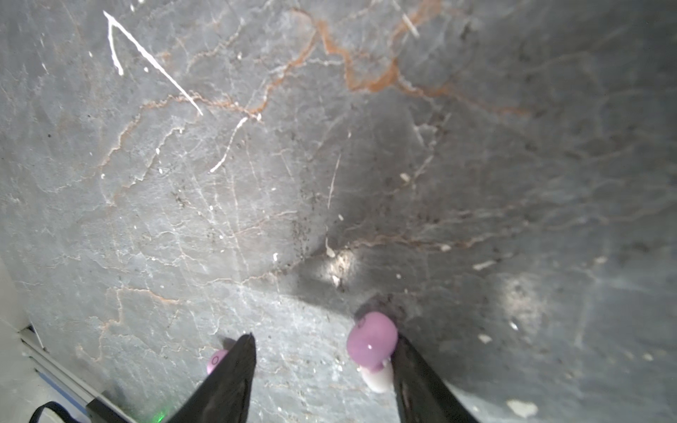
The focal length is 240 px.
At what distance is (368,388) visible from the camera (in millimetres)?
110

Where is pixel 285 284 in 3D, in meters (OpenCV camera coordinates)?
(-0.019, 0.032, 0.113)

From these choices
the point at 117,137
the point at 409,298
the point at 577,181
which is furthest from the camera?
the point at 117,137

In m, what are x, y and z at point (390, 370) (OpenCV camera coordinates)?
(0.026, 0.059, 0.094)

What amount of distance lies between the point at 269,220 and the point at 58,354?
434 mm

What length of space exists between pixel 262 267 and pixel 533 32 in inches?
4.73

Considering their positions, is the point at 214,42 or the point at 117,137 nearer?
the point at 214,42

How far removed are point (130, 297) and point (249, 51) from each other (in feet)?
0.640

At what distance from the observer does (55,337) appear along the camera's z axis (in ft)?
0.993

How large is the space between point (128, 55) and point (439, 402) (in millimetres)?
178

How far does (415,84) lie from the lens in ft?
0.228

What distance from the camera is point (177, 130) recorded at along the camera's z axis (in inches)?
4.46

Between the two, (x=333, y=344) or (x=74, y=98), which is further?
(x=74, y=98)

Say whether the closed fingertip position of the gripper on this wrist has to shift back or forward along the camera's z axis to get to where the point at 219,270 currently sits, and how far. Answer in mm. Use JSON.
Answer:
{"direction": "forward", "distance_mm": 35}

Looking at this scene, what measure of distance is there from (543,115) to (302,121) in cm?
7.0

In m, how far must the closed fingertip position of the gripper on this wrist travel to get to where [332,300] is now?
0.017

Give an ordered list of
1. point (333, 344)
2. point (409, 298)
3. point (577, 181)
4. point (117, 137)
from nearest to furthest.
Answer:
1. point (577, 181)
2. point (409, 298)
3. point (333, 344)
4. point (117, 137)

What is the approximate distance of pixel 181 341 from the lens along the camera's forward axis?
169 mm

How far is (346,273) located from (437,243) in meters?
0.037

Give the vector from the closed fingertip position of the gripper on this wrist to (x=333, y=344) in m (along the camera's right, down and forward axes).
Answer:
(0.003, 0.007, 0.016)

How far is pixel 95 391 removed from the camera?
0.295 metres

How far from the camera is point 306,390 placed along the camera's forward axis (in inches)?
5.07

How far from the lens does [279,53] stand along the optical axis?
0.083 meters

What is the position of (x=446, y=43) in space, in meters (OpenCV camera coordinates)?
(0.033, -0.043, 0.064)

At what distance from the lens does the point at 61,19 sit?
0.408 feet

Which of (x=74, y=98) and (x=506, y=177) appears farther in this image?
(x=74, y=98)

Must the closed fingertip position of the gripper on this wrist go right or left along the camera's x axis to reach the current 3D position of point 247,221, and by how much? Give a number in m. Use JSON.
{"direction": "left", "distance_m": 0.038}
